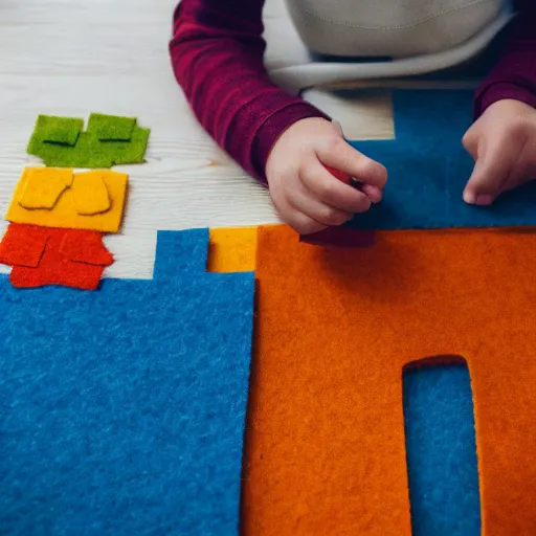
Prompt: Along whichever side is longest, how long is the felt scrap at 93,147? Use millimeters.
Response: 71 mm.

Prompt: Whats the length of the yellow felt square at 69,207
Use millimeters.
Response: 67 mm.

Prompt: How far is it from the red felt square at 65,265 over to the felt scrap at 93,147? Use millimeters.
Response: 85 mm.

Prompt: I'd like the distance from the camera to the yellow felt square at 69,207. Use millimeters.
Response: 524 mm.

